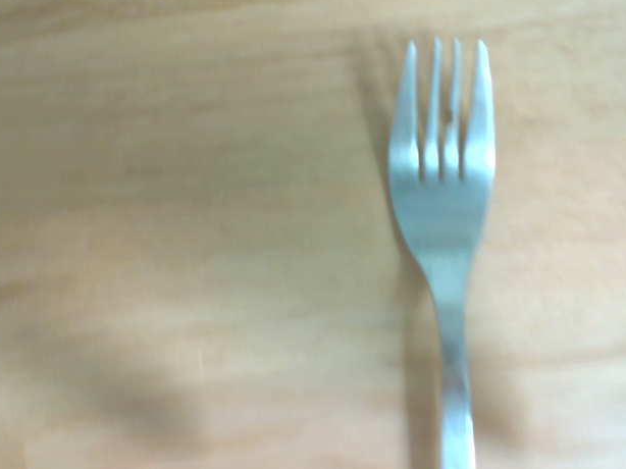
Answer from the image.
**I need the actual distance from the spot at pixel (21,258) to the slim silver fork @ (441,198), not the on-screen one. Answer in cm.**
12.2

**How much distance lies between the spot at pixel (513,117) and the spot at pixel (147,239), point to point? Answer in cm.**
11.1

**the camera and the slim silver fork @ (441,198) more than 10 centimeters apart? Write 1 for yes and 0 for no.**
1

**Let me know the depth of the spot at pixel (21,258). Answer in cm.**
18.0

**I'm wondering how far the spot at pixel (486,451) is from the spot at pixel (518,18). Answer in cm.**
12.4

